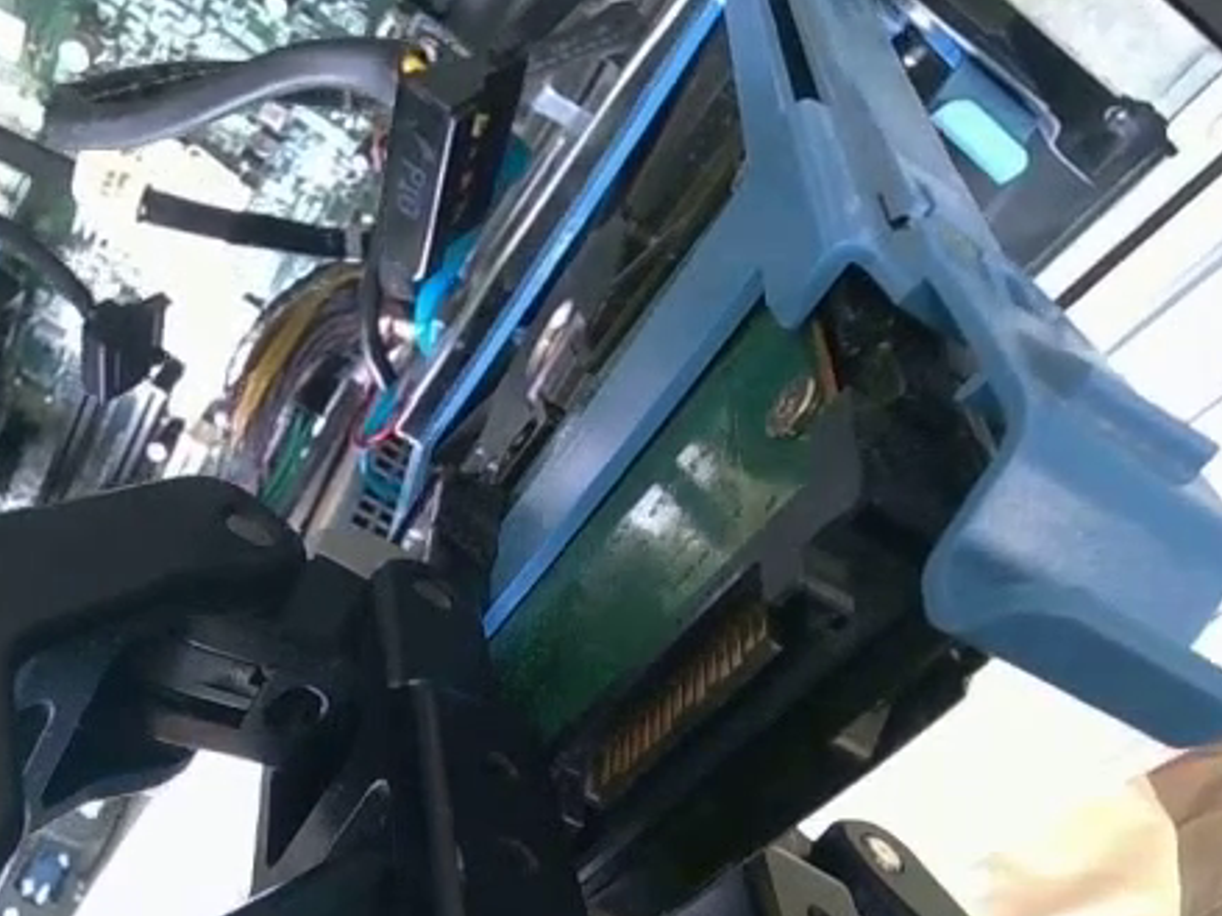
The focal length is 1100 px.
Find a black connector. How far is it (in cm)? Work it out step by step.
Location: (457, 109)
Endpoints: (417, 286), (467, 60)
Size in the image = √((467 − 417)² + (286 − 60)²) = 231 px
Real size ≈ 2.4 cm
Distance = focal length × real size ÷ size in the image = 1100 × 2.4 ÷ 231 = 11.4 cm
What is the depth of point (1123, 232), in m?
0.16
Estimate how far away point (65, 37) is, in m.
0.31
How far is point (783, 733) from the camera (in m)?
0.09
